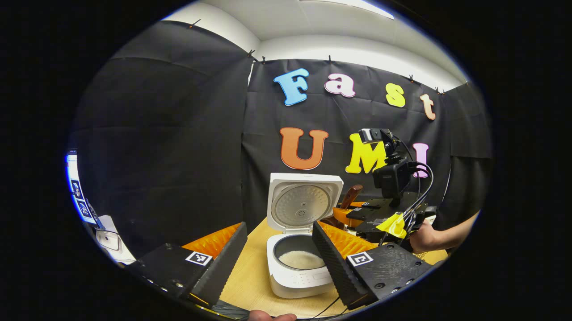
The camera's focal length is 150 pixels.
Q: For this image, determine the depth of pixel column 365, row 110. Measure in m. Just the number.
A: 0.771
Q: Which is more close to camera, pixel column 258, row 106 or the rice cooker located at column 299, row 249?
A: rice cooker located at column 299, row 249
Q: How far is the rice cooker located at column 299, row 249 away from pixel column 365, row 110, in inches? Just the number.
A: 37.5
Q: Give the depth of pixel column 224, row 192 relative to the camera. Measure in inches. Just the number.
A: 31.7
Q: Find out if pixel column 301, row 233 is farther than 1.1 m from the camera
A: No
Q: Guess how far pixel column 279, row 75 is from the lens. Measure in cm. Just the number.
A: 87.0
